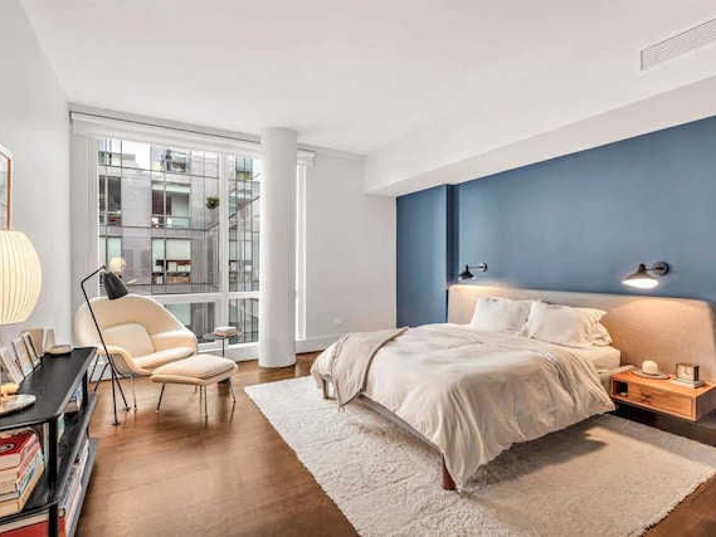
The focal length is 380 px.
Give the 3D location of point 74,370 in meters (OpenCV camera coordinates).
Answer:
(-1.52, 0.55, 2.10)

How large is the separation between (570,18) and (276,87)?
8.08 ft

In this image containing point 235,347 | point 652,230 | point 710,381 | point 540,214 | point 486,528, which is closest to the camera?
point 486,528

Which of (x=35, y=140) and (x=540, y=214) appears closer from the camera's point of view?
(x=35, y=140)

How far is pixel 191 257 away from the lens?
4958mm

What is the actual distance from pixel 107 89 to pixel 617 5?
168 inches

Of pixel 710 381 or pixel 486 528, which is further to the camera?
pixel 710 381

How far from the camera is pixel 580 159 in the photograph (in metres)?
3.70

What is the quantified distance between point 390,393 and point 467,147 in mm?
2630

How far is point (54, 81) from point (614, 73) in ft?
14.8

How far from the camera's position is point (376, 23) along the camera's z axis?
2.65 m

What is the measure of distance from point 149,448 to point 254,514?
3.83ft

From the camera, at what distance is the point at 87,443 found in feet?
8.13

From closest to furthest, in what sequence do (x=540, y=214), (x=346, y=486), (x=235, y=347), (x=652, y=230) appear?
(x=346, y=486) → (x=652, y=230) → (x=540, y=214) → (x=235, y=347)

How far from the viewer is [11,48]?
2.28 m

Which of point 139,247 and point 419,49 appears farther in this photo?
point 139,247

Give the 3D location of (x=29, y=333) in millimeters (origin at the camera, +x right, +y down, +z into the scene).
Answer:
(-1863, 371, 2218)

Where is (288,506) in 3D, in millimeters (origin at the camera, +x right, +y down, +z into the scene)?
(-367, 1268, 2047)

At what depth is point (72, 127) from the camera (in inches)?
159

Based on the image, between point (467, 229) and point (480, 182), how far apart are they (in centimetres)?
61

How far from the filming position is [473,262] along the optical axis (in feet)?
16.1

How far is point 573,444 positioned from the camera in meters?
2.62

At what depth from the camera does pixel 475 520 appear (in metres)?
1.87
